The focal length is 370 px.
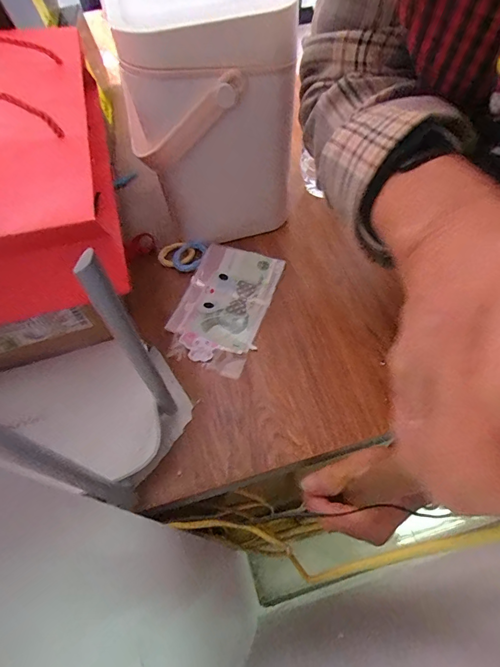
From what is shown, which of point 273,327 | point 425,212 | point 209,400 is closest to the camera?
point 425,212

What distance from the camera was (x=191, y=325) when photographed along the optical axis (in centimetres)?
39.2

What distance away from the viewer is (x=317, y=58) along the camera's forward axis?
0.254 m

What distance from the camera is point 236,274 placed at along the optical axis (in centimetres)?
42.6

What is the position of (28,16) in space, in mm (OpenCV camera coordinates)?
(-269, -386, 448)

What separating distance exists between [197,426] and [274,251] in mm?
224

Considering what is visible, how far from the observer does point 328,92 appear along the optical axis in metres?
0.249

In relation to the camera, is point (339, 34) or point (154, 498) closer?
point (339, 34)

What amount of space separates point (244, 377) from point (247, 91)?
0.254 metres

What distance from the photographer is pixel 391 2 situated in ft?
0.705

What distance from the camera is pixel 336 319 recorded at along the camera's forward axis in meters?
0.390

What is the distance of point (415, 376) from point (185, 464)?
0.825 feet

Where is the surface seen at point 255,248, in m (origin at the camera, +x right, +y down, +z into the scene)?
(0.006, -0.102, 0.443)

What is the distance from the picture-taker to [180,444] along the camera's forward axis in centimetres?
33.1

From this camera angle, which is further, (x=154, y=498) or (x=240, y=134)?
(x=240, y=134)

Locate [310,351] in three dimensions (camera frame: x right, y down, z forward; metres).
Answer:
(0.061, 0.018, 0.373)

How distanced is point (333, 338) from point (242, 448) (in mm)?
144

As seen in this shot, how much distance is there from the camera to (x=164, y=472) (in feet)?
1.043

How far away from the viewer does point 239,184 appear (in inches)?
15.90

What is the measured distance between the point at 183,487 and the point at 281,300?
0.212m

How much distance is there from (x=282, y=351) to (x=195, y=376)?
0.299 ft

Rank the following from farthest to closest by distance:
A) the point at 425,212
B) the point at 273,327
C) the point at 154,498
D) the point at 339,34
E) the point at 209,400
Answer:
the point at 273,327, the point at 209,400, the point at 154,498, the point at 339,34, the point at 425,212
